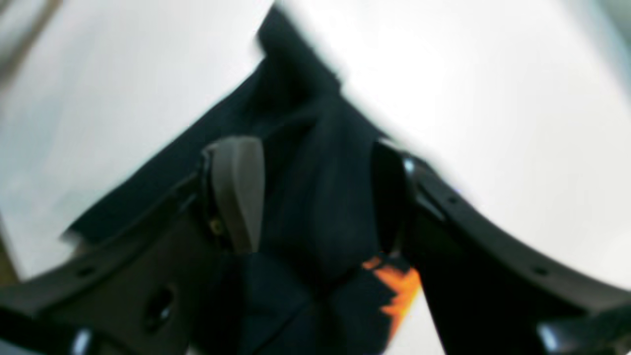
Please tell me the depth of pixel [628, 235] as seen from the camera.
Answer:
approx. 30.5 centimetres
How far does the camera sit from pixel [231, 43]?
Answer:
approx. 26.3 centimetres
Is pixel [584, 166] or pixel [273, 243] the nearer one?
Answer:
pixel [273, 243]
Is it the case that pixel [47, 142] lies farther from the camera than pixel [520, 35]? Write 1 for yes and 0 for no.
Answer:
0
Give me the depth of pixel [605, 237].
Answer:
approx. 29.9 centimetres
